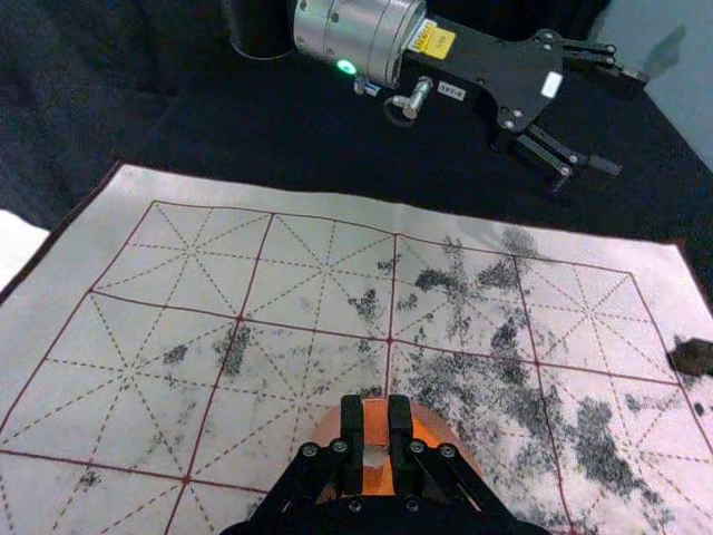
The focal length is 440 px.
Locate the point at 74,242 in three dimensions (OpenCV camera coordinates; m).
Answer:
(-0.200, -0.018, 0.312)

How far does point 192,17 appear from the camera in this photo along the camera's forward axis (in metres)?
0.686

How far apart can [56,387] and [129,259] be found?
0.099m

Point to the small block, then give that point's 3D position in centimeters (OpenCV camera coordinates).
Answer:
[375, 421], at (0.8, 5.6, 15.9)

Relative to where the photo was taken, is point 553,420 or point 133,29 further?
point 133,29

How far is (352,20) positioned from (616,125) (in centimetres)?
41.0

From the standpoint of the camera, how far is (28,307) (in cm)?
27.3

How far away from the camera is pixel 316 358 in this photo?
0.272 meters

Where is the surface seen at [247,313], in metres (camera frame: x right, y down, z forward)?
(-0.070, 0.030, 0.288)

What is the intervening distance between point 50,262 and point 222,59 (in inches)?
13.61

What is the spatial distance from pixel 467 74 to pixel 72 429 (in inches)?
11.84

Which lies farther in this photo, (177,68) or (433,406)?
(177,68)

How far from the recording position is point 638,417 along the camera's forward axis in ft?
0.886

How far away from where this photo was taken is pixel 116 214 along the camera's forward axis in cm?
33.6

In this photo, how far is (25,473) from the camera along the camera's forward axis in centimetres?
21.3

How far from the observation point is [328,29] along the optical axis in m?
0.280

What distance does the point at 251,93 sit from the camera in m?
0.480

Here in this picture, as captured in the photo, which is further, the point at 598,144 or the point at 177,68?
the point at 177,68
